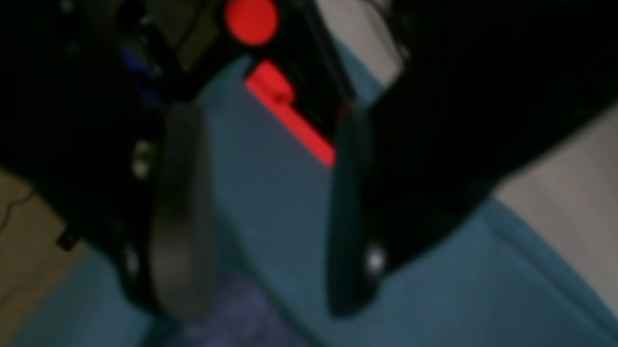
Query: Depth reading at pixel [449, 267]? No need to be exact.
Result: 29 cm.
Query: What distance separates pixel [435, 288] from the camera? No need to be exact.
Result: 27 cm.
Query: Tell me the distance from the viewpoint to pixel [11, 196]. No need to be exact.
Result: 89 cm.
